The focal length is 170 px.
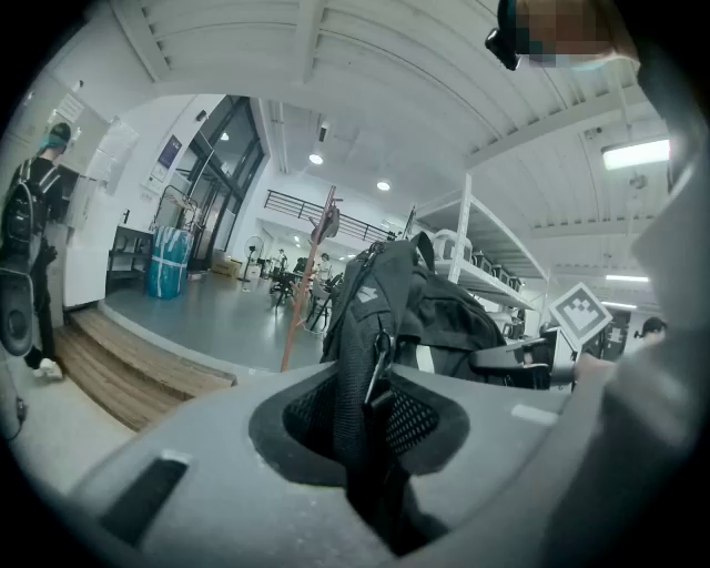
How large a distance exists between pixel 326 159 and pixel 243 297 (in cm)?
529.5

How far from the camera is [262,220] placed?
5859 mm

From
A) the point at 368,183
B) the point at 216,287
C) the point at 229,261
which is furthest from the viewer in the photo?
the point at 368,183

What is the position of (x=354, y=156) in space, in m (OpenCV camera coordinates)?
(-0.007, -4.073, 4.782)

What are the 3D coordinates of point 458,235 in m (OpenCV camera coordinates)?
(0.571, -0.247, 0.819)

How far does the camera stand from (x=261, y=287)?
14.264ft

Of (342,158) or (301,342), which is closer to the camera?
(301,342)

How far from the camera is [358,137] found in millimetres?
3953

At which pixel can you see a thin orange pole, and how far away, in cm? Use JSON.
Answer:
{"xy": [300, 296], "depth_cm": 95.9}

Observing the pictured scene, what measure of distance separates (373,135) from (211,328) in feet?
18.21

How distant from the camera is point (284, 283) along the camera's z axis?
12.969 feet

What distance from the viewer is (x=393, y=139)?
12.175 feet

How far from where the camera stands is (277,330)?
212.6cm

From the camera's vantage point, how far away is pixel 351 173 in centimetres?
568.1

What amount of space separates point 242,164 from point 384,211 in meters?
5.59

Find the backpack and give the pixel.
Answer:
(444, 317)

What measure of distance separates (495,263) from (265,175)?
6711 mm

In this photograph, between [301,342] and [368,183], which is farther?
[368,183]

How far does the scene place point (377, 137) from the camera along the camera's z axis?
12.487 ft
